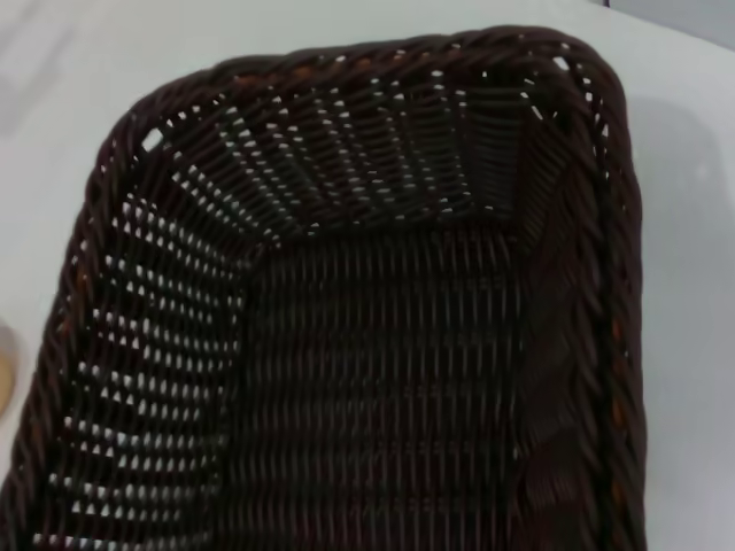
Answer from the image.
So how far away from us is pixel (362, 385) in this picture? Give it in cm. Approximately 34.0 cm
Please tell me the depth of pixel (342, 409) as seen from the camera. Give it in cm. Approximately 33.9 cm
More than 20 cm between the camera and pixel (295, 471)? Yes
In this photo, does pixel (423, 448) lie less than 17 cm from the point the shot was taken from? No
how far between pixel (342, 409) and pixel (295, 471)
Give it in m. Approximately 0.037 m
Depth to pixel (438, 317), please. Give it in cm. Approximately 34.0 cm
